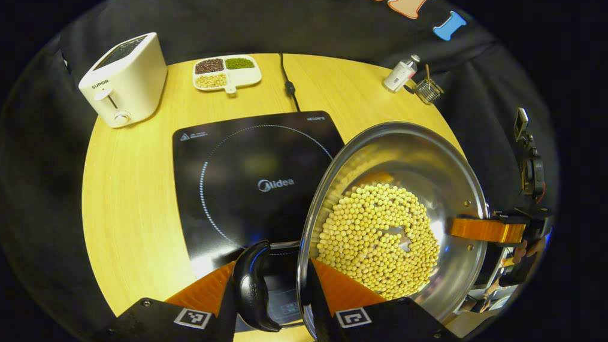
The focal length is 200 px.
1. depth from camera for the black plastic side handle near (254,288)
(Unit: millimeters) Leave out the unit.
97
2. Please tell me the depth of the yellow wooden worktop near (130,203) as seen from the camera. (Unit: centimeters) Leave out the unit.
20.3
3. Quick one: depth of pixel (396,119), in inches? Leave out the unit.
19.0
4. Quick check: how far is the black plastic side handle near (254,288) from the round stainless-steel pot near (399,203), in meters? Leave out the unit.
0.200
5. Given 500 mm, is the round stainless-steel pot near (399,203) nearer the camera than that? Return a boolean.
True
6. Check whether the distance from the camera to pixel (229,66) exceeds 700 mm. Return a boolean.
False
